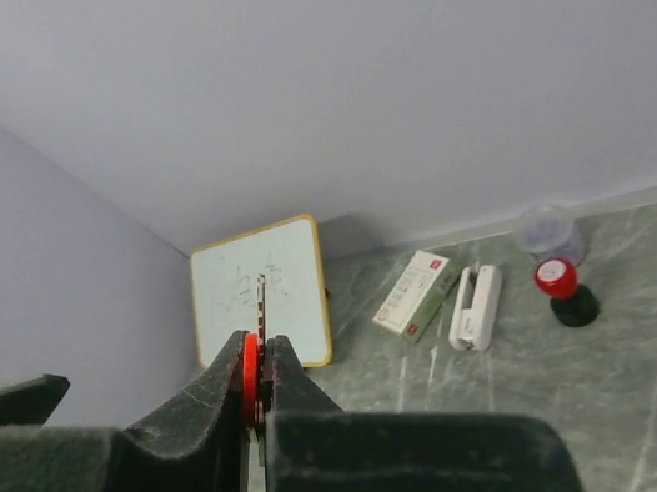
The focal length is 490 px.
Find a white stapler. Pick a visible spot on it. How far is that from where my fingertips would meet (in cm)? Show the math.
Where the fingertips would meet: at (271, 339), depth: about 14.9 cm
White stapler: at (479, 287), depth: about 56.2 cm
Ahead = object depth - fingertip depth = 56.2 - 14.9 = 41.3 cm
Right of the fingertips: about 23.0 cm
Down from the fingertips: about -1.2 cm
Total distance = sqrt(ahead^2 + right^2 + down^2) = sqrt(41.3^2 + 23.0^2 + (-1.2)^2) = 47.3 cm
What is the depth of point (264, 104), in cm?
60.2
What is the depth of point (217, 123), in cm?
65.1
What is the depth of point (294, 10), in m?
0.483
